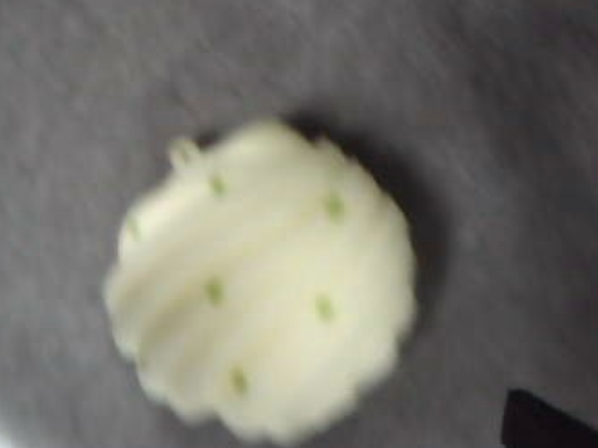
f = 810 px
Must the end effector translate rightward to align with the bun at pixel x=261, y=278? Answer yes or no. Yes
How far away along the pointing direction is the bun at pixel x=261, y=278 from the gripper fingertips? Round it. 3 centimetres
